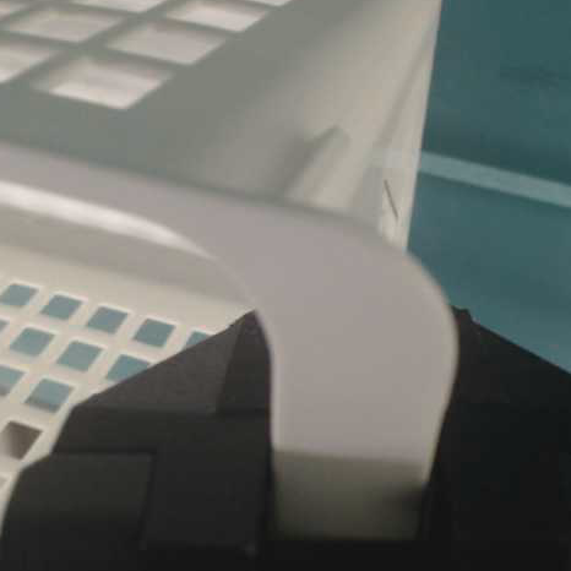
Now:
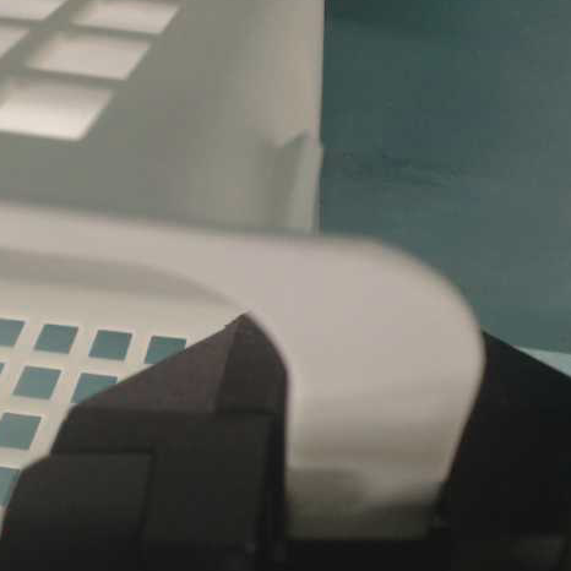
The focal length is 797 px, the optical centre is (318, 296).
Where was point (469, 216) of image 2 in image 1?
out of view
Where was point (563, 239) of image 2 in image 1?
out of view
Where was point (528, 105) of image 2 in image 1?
out of view
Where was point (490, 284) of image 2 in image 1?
out of view
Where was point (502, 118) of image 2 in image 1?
out of view
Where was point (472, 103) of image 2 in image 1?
out of view
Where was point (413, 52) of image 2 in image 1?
out of view
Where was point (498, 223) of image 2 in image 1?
out of view
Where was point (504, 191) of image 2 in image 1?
out of view
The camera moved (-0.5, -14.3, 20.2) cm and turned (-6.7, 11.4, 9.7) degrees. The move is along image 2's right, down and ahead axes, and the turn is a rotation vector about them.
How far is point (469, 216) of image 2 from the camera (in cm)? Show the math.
Same point in image 1: out of view, so can't triangulate
Depth ≈ 22.0 cm
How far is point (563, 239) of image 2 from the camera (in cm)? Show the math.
Same point in image 1: out of view, so can't triangulate
Depth ≈ 22.2 cm
